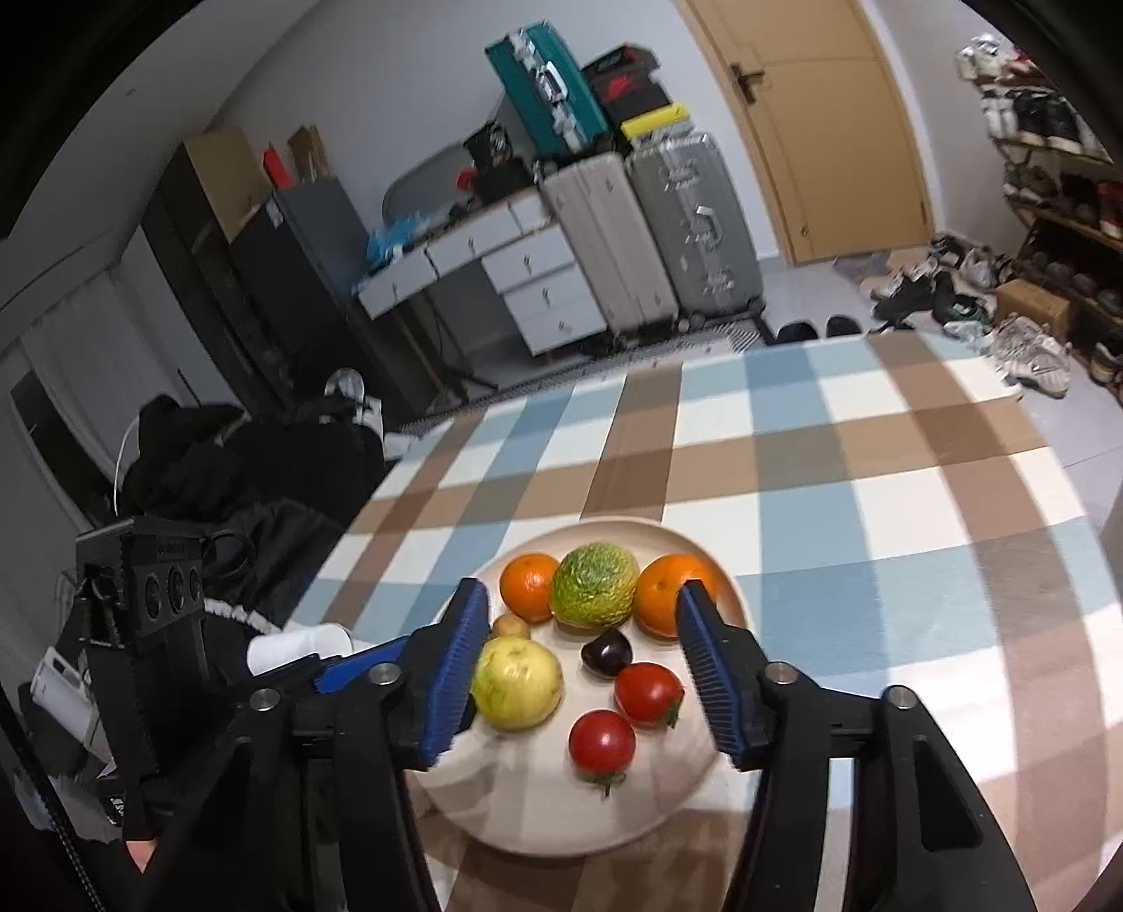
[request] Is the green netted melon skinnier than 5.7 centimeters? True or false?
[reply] True.
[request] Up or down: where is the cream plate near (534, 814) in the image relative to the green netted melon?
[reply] down
